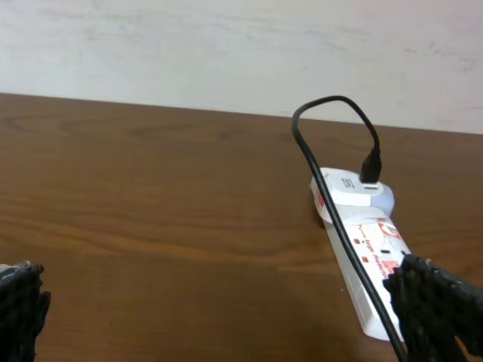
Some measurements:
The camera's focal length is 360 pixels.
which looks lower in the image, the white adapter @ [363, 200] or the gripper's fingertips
The gripper's fingertips.

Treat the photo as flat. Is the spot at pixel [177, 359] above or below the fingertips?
Below.

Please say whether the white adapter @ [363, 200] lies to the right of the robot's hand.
yes

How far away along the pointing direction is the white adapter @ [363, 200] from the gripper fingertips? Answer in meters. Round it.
Approximately 0.24 m.

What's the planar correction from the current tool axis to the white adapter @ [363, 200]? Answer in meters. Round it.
Right: 0.16 m / down: 0.11 m.

